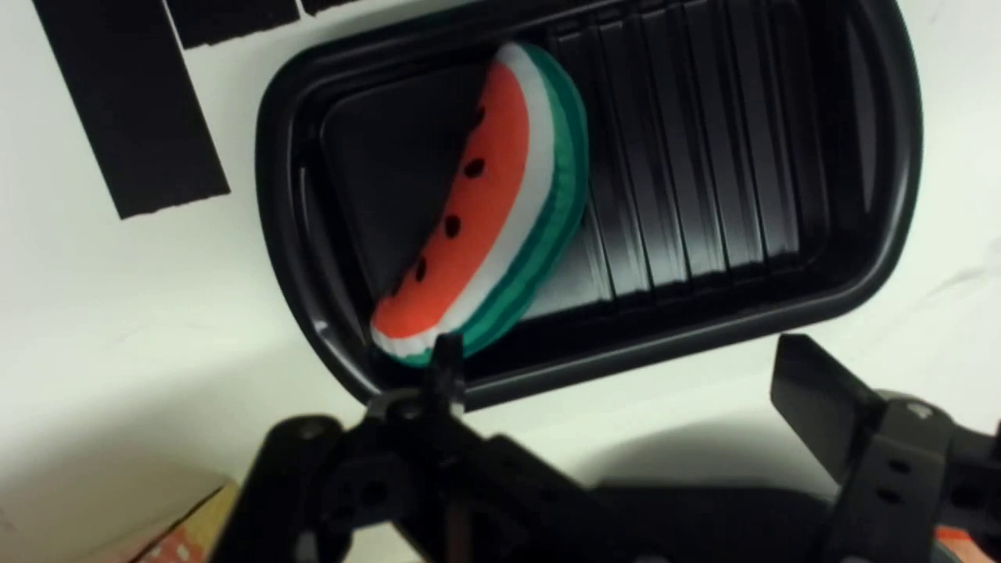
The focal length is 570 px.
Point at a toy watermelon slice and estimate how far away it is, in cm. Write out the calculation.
Location: (471, 284)
Endpoints: (448, 195), (563, 249)
Span in the image = √((563 - 448)² + (249 - 195)²) = 127 px
True span ≈ 4.7 cm
Depth = focal length × true span / span in the image = 570 × 4.7 / 127 = 21.1 cm
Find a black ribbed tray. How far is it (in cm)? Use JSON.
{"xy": [752, 102], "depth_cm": 23.9}
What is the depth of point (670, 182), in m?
0.246
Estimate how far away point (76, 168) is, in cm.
24.5
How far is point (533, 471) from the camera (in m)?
0.091
